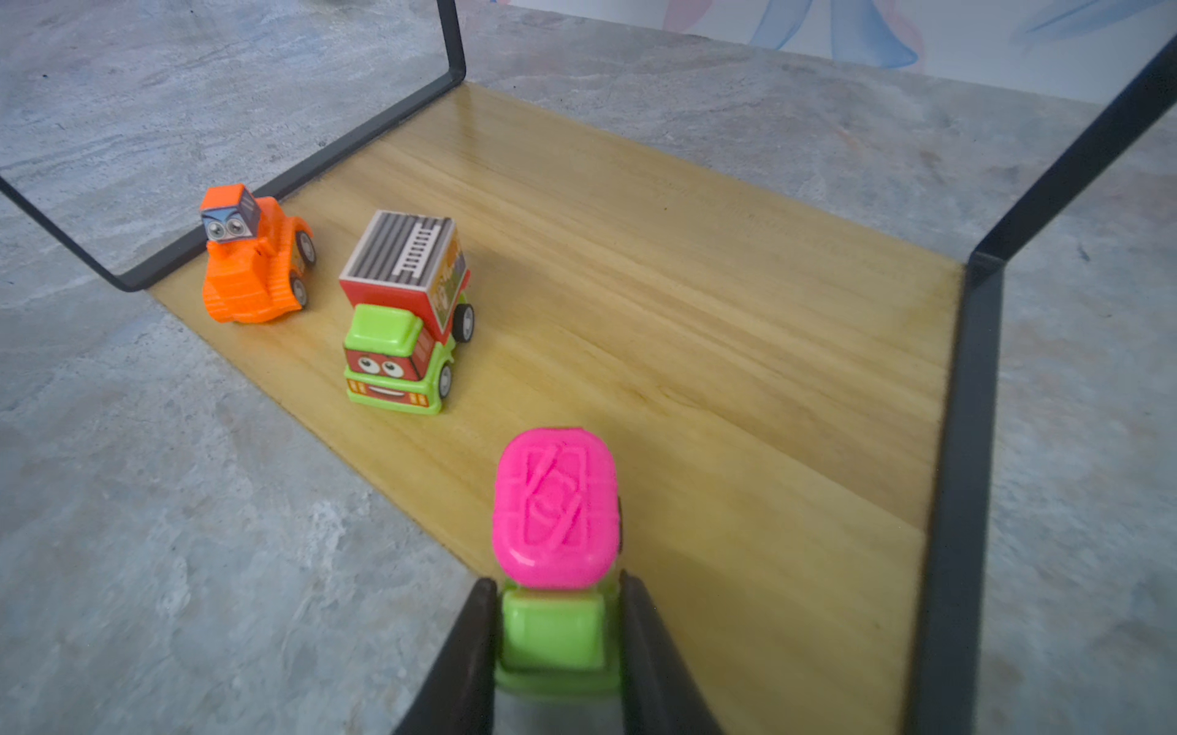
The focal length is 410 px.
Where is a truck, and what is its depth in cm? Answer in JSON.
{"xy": [406, 271], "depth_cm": 11.8}
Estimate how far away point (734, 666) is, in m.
0.099
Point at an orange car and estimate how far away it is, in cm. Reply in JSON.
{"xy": [259, 241], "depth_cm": 14.5}
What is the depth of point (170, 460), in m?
0.139
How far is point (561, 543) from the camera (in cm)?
7.6
